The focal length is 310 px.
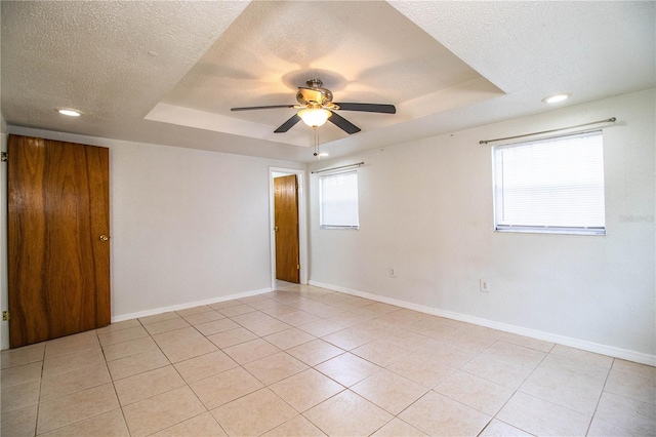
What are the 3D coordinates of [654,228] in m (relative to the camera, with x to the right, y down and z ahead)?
(2.55, 0.08, 2.40)

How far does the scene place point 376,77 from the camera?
2.59 metres

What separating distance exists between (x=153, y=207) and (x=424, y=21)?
374 centimetres

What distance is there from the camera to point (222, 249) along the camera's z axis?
4.54 m

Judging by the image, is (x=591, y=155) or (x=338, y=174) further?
(x=338, y=174)

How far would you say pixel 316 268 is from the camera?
546cm

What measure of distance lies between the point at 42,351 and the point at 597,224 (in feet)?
16.9

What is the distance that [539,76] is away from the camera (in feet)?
7.03

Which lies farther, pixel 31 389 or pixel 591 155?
pixel 591 155

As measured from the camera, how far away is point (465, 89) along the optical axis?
8.84ft

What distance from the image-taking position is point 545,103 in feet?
8.71

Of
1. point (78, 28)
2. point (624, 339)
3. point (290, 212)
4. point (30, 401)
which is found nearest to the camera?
point (78, 28)

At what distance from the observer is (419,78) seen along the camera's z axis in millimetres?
2615

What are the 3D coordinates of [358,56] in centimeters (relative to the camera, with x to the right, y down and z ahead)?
(22, -118, 224)

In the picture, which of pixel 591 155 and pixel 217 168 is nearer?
pixel 591 155

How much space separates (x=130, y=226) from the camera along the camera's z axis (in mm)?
3775

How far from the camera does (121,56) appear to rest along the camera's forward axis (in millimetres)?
1792

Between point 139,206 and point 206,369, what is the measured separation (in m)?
2.37

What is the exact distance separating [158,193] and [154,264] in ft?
2.99

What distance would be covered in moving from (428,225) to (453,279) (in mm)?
701

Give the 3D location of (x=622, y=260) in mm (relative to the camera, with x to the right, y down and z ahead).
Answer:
(2433, 343, 2535)

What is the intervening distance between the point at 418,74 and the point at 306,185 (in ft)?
10.9

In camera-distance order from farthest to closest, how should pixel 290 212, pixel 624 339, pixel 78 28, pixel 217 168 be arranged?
pixel 290 212 > pixel 217 168 > pixel 624 339 > pixel 78 28
